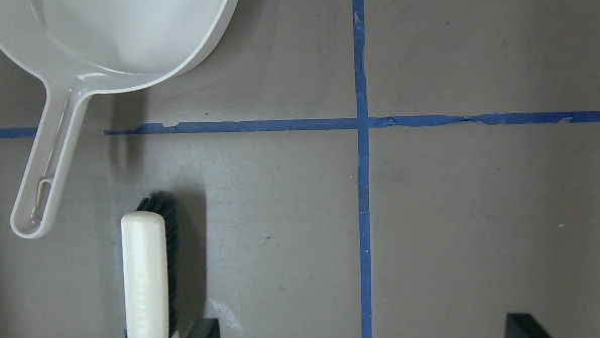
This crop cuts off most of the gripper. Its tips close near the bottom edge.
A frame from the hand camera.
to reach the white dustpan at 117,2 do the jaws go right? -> Nope
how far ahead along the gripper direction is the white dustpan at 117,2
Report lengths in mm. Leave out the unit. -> 292
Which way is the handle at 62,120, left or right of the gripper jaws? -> left
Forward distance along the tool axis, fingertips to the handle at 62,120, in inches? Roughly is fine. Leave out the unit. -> 9
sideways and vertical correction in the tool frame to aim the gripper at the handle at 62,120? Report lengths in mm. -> left by 229; up by 63
